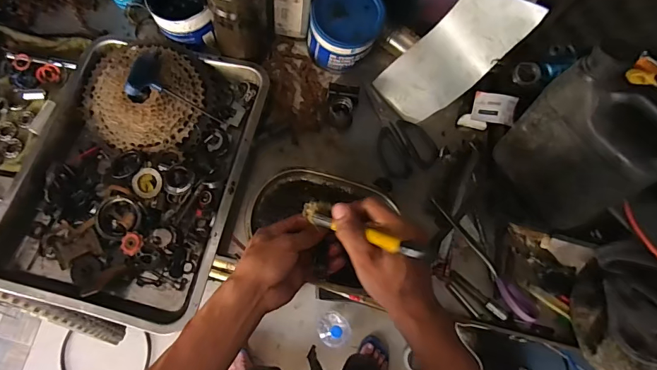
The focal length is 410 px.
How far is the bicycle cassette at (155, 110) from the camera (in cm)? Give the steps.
Edge pixels: (82, 100), (205, 100)
Real span ~ 18.2 cm
Apparent span = 205 - 82 = 123 px
Distance from the camera = focal length * real span / apparent span = 410 * 18.2 / 123 = 60.7 cm
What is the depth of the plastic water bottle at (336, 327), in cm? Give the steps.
Edge pixels: (334, 311), (334, 348)
Real span ~ 10.8 cm
Apparent span = 348 - 311 = 37 px
Distance from the camera = focal length * real span / apparent span = 410 * 10.8 / 37 = 119.7 cm
